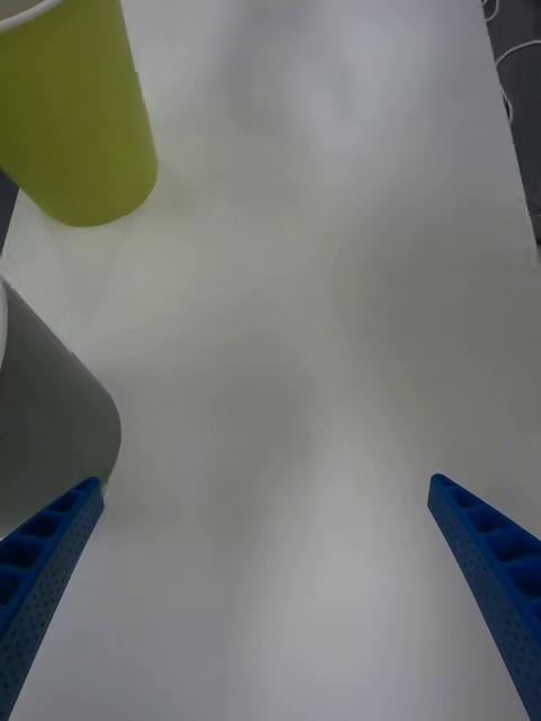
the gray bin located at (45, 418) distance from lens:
28.1 cm.
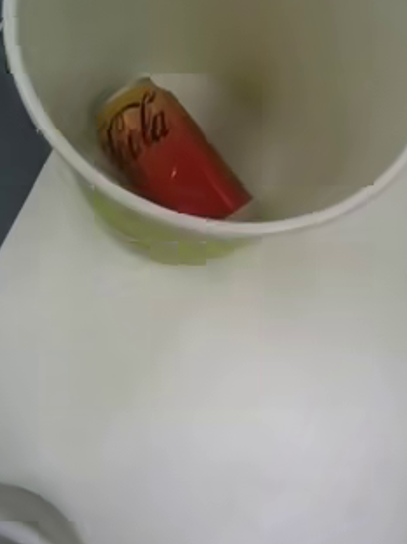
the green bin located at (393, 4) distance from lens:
34.9 cm.
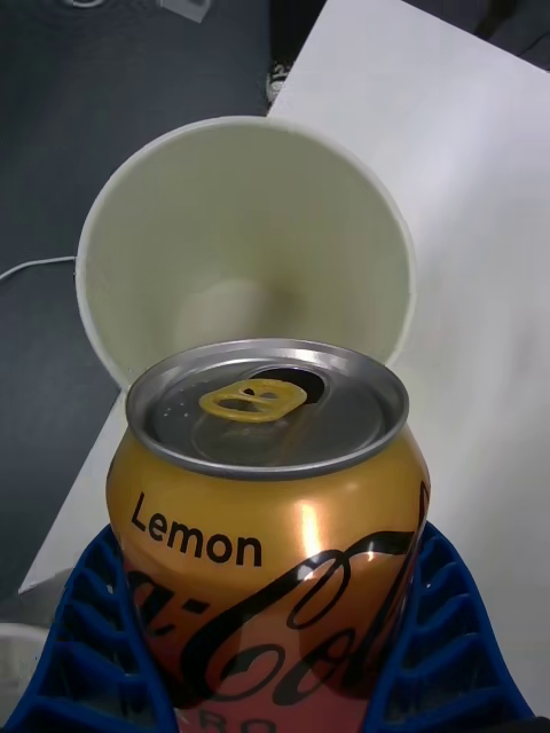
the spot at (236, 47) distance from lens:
147.2 cm.
